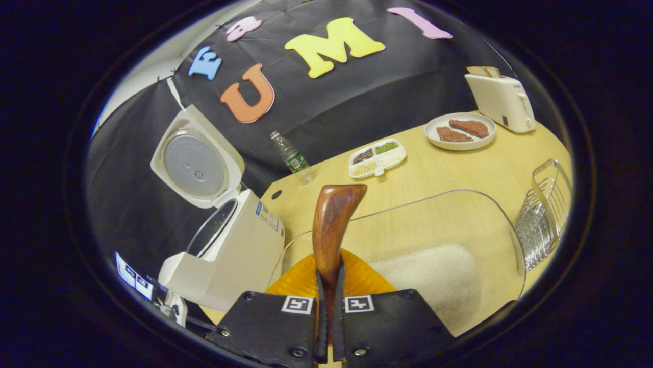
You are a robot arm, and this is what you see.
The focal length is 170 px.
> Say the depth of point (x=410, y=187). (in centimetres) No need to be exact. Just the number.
29
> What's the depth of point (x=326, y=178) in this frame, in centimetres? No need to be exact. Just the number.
53
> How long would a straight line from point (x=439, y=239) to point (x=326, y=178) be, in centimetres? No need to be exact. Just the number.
41
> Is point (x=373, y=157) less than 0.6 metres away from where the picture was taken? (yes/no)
Yes.
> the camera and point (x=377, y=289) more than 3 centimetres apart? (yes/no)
Yes.
